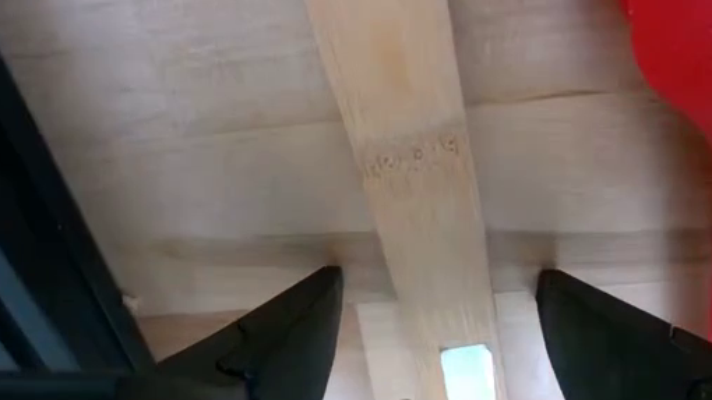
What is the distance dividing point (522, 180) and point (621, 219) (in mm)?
23

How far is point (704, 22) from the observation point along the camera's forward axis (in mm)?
60

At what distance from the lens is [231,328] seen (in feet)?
0.24

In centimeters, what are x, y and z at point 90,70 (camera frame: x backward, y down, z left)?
(-8.7, -2.4, 4.8)

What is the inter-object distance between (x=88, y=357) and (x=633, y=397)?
0.11 meters

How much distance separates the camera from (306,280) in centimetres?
9.6

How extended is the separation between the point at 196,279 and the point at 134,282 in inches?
0.60

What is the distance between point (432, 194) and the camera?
86 millimetres

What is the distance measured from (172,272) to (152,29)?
54 mm

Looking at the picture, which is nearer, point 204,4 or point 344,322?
point 204,4

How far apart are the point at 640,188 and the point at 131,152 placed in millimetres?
101

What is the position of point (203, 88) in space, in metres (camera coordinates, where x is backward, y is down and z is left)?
(-0.086, -0.020, 0.028)

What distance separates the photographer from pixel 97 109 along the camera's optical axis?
0.09 meters

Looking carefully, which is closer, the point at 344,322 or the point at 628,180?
the point at 628,180

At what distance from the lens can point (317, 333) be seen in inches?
3.34

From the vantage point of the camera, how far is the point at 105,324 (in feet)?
0.35

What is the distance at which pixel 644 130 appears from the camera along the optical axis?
7.9 cm

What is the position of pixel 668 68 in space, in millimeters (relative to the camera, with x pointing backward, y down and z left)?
(-67, -21, -49)

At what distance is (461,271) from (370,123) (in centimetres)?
3.7

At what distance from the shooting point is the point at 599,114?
0.259ft
